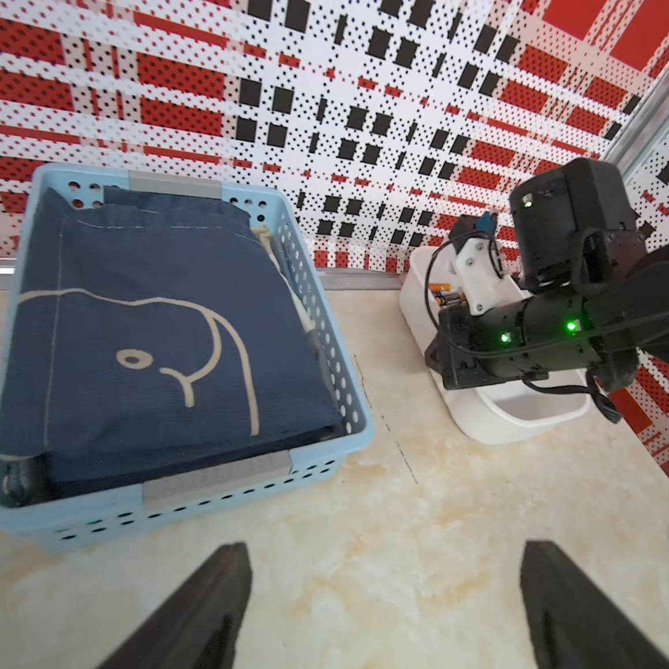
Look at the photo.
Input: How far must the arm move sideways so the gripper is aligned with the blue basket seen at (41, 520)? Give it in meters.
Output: 0.162 m left
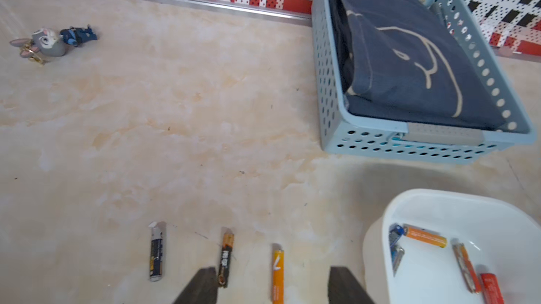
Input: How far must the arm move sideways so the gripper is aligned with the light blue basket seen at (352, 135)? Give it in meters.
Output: 0.086 m right
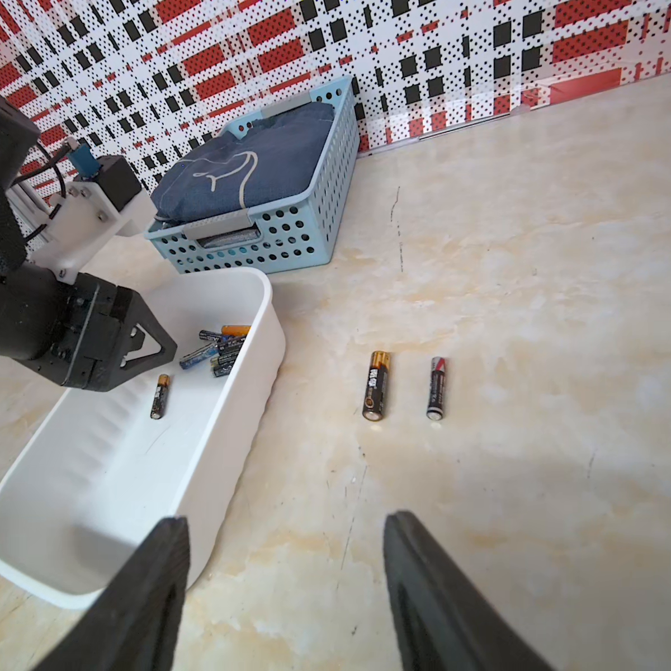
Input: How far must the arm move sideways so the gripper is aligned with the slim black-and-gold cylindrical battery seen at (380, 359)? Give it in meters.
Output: 0.071 m right
